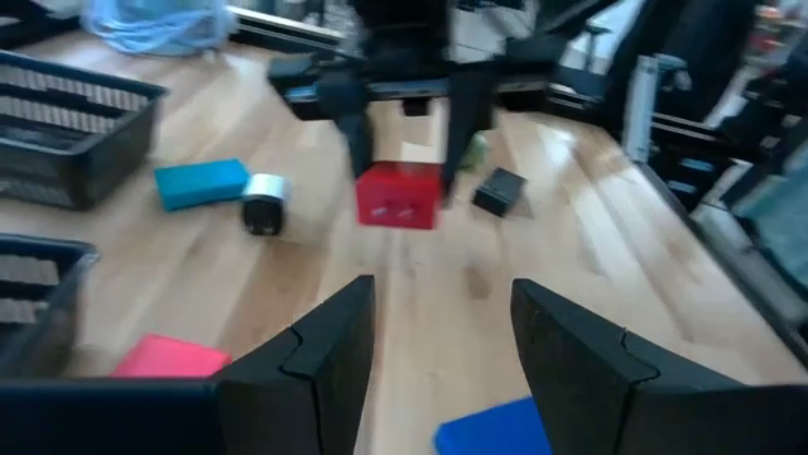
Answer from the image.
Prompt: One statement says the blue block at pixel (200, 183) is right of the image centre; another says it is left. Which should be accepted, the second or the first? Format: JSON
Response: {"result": "the second"}

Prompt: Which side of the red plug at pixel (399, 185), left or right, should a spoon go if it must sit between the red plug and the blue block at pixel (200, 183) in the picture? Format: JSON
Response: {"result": "left"}

